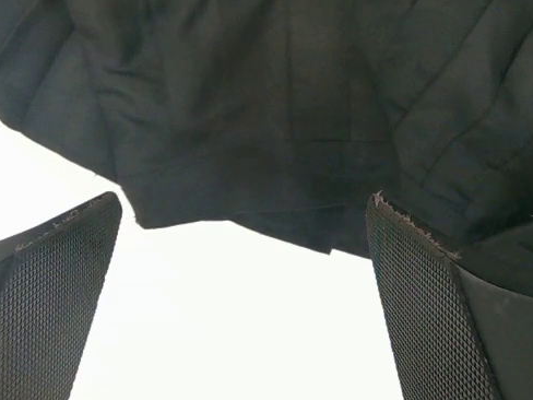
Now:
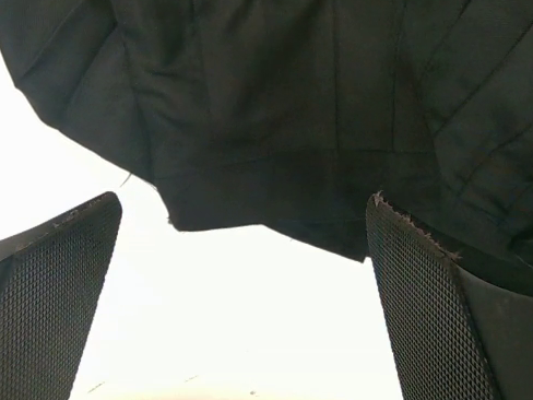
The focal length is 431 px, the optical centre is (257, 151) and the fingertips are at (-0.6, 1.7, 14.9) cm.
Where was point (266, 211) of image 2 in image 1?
[230, 205]
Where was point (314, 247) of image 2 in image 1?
[282, 241]
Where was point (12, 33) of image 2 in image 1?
out of view
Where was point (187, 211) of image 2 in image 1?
[151, 208]
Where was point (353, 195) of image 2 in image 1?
[313, 185]
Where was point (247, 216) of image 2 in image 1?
[212, 212]
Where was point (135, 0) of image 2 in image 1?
[91, 1]
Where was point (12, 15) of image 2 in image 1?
out of view
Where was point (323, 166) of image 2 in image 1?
[283, 158]
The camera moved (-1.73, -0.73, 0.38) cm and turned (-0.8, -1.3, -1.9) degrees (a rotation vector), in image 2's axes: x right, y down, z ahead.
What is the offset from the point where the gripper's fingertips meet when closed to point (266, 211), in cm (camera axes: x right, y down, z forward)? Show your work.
Same point in image 1: (230, 205)
Lens distortion: small
Without the rotation = (230, 205) rotated by (0.8, 1.3, 1.9) degrees = (238, 198)
Disparity in x = 238 - 266 = -28 px
Pixels from centre = 238 - 257 = -19 px
Depth = (focal length * move right - pixels from centre * move ahead) / disparity = (431 * (-1.73) - (-19) * 0.38) / (-28) = (-745.63 - (-7.22)) / (-28) = -738.41 / (-28) = 26.4 cm
Right of the camera = (x - centre x) * depth / focal length = (266 - 257) * 26.4 / 431 = 0.6 cm
Down from the camera = (y - centre y) * depth / focal length = (211 - 151) * 26.4 / 431 = 3.7 cm
From the fingertips = (right, down, depth) - fingertips = (0.6, 3.7, 26.4) - (-0.6, 1.7, 14.9) = (1.2, 2.0, 11.5) cm
Between the fingers? no
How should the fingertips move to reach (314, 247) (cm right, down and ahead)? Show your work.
Same point in image 1: (282, 241)
Lens distortion: small
Without the rotation = (282, 241) rotated by (0.8, 1.3, 1.9) degrees = (289, 236)
Disparity in x = 289 - 314 = -25 px
Pixels from centre = 289 - 257 = 32 px
Depth = (focal length * move right - pixels from centre * move ahead) / disparity = (431 * (-1.73) - 32 * 0.38) / (-25) = (-745.63 - 12.16) / (-25) = -757.79 / (-25) = 30.3 cm
Right of the camera = (x - centre x) * depth / focal length = (314 - 257) * 30.3 / 431 = 4.0 cm
Down from the camera = (y - centre y) * depth / focal length = (247 - 151) * 30.3 / 431 = 6.7 cm
From the fingertips = (right, down, depth) - fingertips = (4.0, 6.7, 30.3) - (-0.6, 1.7, 14.9) = (4.6, 5.0, 15.4) cm
Between the fingers? no
